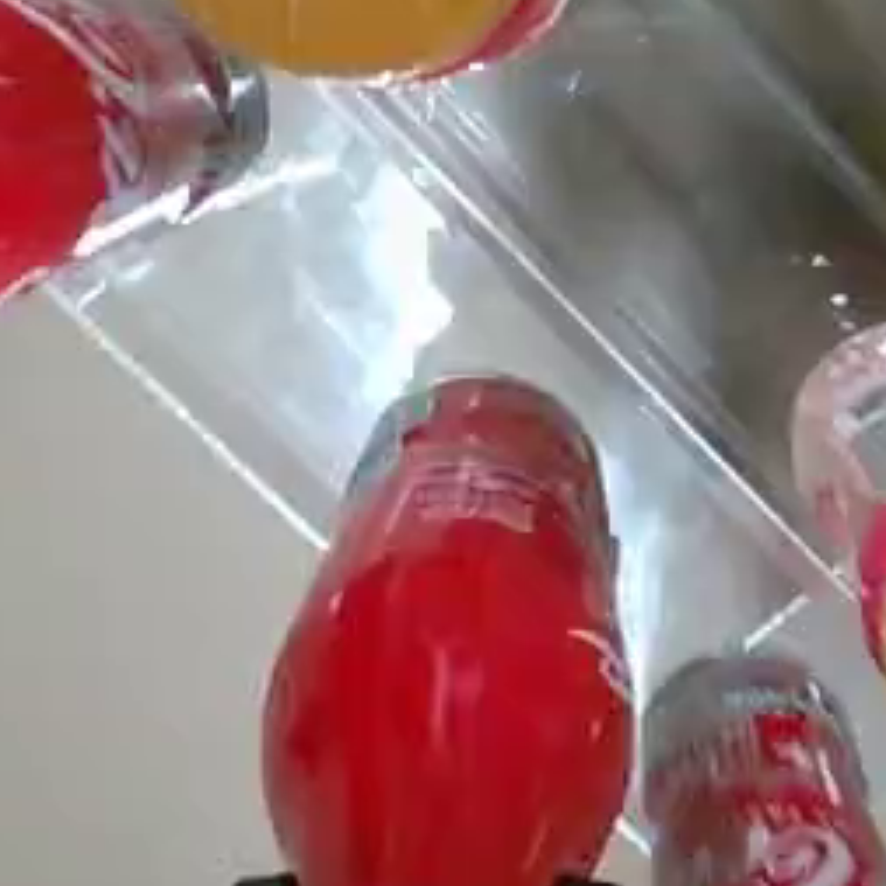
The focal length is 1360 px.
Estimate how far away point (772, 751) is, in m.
0.291
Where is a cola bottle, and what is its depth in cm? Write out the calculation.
Pixel: (446, 698)
Edges: (274, 829), (607, 838)
Apparent size = sqrt((607 - 274)^2 + (838 - 829)^2) = 333 px
Physical size ≈ 4.1 cm
Depth = focal length * physical size / apparent size = 1360 * 4.1 / 333 = 16.7 cm
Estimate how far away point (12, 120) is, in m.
0.185
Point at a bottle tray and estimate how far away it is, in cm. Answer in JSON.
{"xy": [607, 180], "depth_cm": 45.2}
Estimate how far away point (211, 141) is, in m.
0.268
